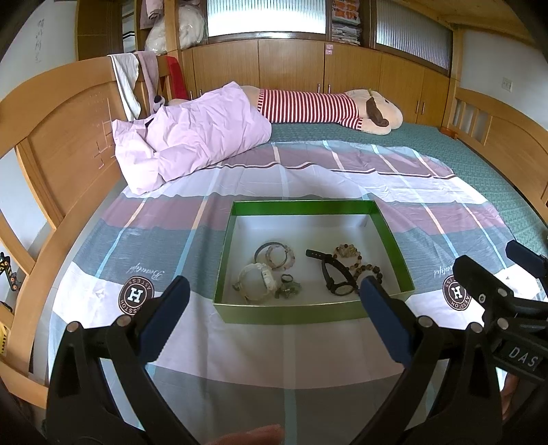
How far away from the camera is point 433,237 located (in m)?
0.391

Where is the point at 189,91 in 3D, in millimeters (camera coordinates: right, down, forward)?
(-507, -759, 1035)

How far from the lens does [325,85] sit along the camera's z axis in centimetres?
106.5

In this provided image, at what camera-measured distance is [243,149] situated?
0.689 metres

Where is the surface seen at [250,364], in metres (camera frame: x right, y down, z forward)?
(-0.031, 0.200, 0.235)

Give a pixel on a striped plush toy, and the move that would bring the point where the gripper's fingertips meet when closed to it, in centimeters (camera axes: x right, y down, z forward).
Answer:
(325, 110), offset (26.6, -57.9, 81.7)

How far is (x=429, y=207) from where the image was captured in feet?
1.550

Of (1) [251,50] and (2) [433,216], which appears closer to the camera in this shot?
(2) [433,216]

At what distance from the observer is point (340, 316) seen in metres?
0.265

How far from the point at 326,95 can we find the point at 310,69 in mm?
227

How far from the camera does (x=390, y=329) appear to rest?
7.1 cm

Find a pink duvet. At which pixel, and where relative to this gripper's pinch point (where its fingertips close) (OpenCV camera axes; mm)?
[192, 140], offset (-248, -268, 451)

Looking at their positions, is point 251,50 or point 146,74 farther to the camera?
point 251,50

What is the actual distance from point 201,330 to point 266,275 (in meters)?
0.131

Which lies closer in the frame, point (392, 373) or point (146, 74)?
point (392, 373)

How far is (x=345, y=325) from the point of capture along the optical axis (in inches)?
10.77

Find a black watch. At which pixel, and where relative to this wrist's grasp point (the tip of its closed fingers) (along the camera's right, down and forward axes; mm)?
[334,277], offset (104, 68, 207)

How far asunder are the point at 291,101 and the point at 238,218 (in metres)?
0.806

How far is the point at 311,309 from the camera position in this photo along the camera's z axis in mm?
239

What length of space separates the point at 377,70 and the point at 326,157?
926mm

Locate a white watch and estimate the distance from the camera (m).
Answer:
(255, 279), 0.342 m

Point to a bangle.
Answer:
(271, 252)

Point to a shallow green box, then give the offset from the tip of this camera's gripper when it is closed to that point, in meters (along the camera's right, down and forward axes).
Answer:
(288,315), offset (0.019, 0.092, 0.121)
